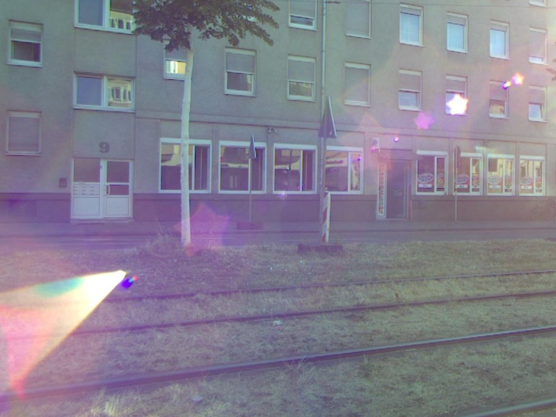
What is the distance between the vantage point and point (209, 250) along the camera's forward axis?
988cm

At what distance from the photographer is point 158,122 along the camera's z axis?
20.0m

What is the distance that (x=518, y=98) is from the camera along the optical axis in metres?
26.3

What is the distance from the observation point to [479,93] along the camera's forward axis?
25351 mm

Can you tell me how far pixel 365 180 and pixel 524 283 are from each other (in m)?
15.3

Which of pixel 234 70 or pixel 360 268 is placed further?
pixel 234 70

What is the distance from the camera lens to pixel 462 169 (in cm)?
2537

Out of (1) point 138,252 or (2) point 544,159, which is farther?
(2) point 544,159

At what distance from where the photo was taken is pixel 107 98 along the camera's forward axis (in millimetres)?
23967

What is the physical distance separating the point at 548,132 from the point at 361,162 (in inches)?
426

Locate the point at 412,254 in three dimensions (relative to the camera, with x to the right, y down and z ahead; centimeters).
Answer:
(250, 82, 1043)

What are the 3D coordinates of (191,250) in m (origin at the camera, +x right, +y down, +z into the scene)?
(-1.43, 0.67, 9.75)

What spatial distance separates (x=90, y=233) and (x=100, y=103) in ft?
19.1

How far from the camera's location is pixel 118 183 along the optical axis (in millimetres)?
19755

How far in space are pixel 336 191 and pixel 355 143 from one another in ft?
6.91

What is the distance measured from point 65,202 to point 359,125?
11.4 meters

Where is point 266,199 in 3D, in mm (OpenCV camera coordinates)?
(-395, -333, 21632)

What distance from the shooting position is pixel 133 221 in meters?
18.2

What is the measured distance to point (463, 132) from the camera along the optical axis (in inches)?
988

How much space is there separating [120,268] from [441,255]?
5889 mm

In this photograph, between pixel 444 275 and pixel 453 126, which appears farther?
pixel 453 126

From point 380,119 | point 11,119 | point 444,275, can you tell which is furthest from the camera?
point 380,119

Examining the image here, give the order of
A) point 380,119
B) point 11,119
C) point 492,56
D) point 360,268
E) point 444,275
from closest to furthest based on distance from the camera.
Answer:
point 444,275
point 360,268
point 11,119
point 380,119
point 492,56
